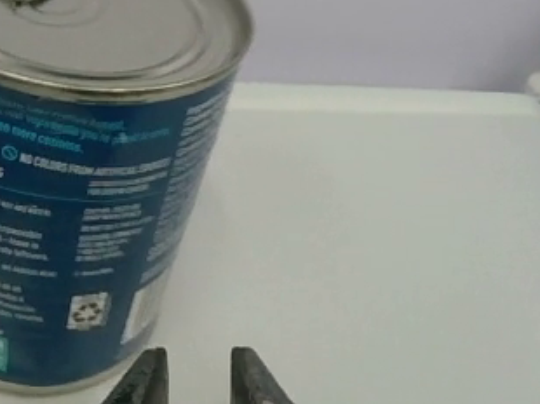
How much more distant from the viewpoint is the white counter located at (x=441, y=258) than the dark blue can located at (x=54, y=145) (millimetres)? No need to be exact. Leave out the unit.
157

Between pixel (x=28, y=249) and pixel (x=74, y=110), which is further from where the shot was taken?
pixel (x=28, y=249)

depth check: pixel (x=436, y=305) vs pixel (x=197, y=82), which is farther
pixel (x=436, y=305)

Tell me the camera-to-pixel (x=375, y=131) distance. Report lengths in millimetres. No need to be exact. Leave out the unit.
352

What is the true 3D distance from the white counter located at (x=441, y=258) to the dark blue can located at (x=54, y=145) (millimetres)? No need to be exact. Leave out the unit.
198

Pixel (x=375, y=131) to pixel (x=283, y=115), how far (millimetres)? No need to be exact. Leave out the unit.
48

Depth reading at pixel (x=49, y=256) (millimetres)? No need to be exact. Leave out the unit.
155

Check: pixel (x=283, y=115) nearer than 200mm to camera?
No.

